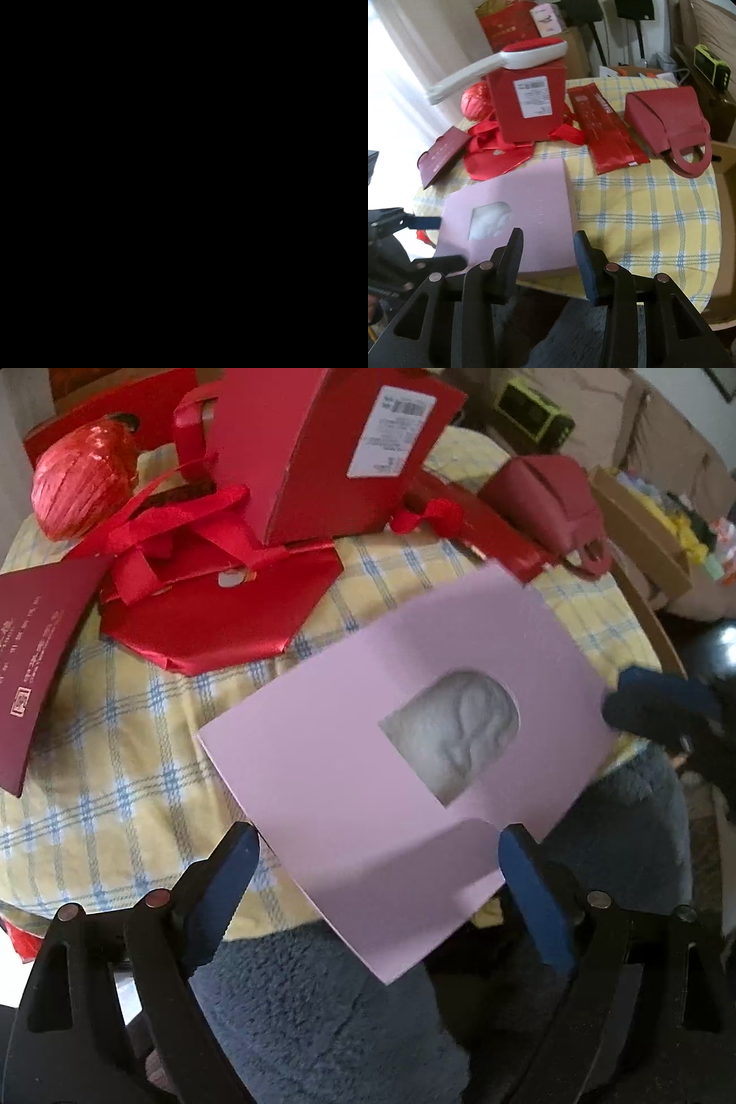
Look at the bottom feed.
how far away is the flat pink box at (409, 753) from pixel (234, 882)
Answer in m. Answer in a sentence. A straight line from pixel (234, 882) to the flat pink box at (409, 753) would be 0.074 m long.
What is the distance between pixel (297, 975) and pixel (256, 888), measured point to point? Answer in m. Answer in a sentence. Going straight from pixel (297, 975) to pixel (256, 888) covers 0.047 m.
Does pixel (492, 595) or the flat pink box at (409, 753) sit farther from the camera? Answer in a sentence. Measured from the camera, the farther of pixel (492, 595) and the flat pink box at (409, 753) is pixel (492, 595).
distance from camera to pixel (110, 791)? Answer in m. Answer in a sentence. Pixel (110, 791) lies at roughly 0.140 m from the camera.
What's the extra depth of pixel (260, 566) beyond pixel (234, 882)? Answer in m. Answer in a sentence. The offset in depth of pixel (260, 566) relative to pixel (234, 882) is 0.088 m.
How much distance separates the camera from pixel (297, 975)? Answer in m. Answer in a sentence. Seen from the camera, pixel (297, 975) lies at a depth of 0.130 m.
